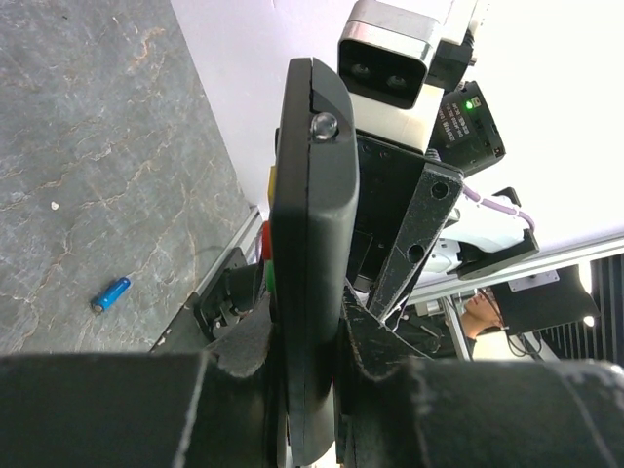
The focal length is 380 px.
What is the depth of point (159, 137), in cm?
48.0
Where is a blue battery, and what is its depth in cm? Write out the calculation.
Location: (100, 304)
Edge pixels: (93, 310), (129, 279)
Size in pixels = √((129 − 93)² + (310 − 279)²) = 48 px
Real size ≈ 4.1 cm
Depth = focal length × real size ÷ size in pixels = 380 × 4.1 ÷ 48 = 32.5 cm
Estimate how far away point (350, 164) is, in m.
0.063
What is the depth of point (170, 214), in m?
0.456
